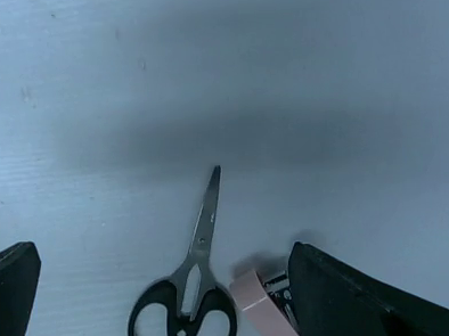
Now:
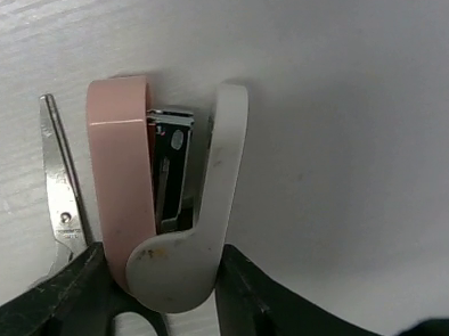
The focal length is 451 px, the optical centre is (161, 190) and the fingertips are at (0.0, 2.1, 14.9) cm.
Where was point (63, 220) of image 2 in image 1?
[199, 243]
